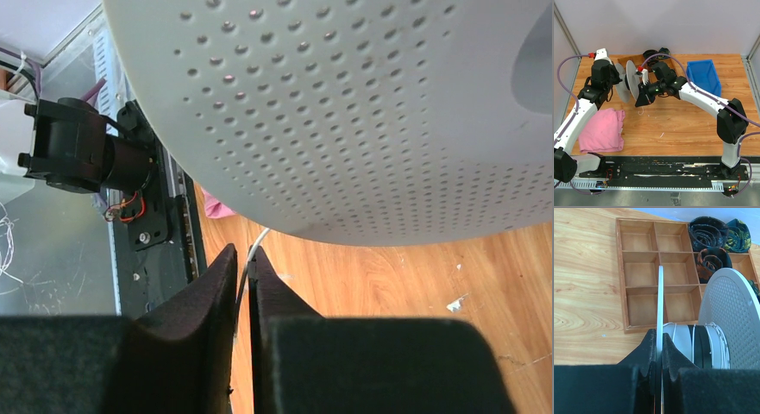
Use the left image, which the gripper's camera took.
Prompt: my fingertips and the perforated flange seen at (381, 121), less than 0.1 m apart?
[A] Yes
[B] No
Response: [A]

